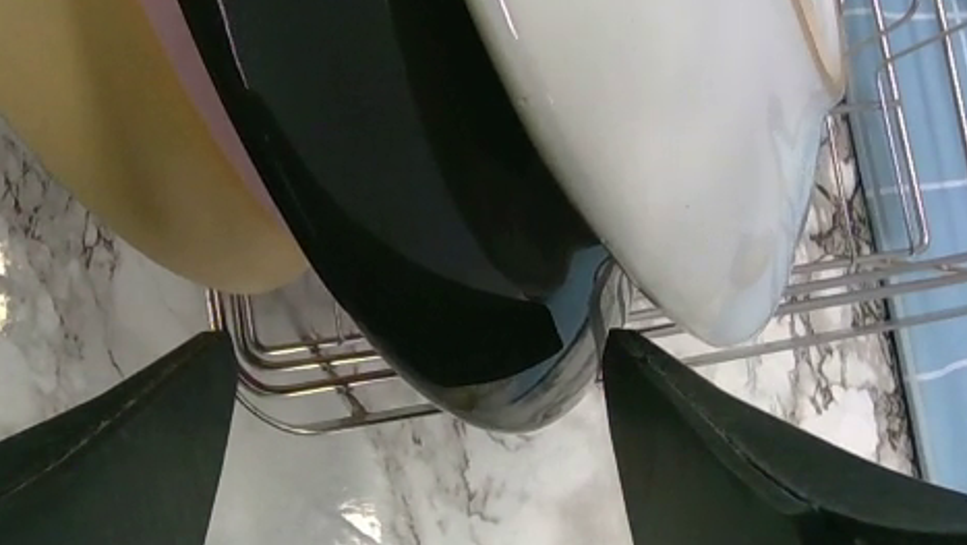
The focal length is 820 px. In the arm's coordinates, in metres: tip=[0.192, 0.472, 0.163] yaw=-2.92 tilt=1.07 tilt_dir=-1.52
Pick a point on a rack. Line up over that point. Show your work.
Rack: at (311, 374)
Going straight down, the gripper lands at: (415, 350)
Offset right in the picture ≈ 0.001 m
Offset up in the picture ≈ -0.002 m
Picture right, in the arm's axes = (cos(yaw), sin(yaw)) = (cos(-2.92), sin(-2.92)) = (-0.976, -0.220)
Picture up, in the arm's axes = (-sin(yaw), cos(yaw)) = (0.220, -0.976)
Move = offset right × picture right + offset up × picture up = 0.001 × (-0.976, -0.220) + (-0.002) × (0.220, -0.976) = (-0.001, 0.002) m
Goal = tip + move = (0.192, 0.472) + (-0.001, 0.002) = (0.191, 0.474) m
Length of the move = √((-0.001)² + 0.002²) = 0.002 m
Lined up before moving (within 0.02 m)? 0.002 < 0.02, so yes
